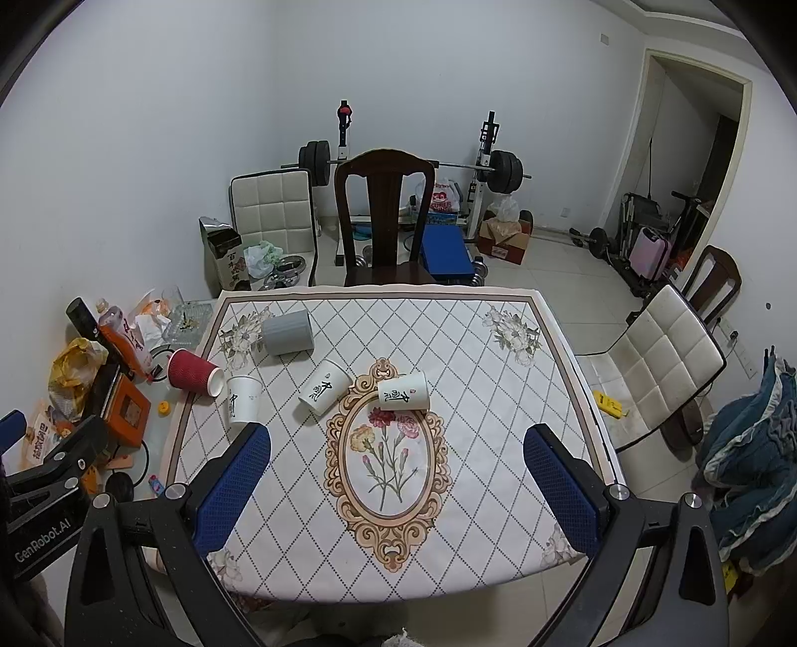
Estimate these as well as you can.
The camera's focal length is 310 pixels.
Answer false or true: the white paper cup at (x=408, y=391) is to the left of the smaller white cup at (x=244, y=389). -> false
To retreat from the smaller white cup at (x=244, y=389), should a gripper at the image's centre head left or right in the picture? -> right
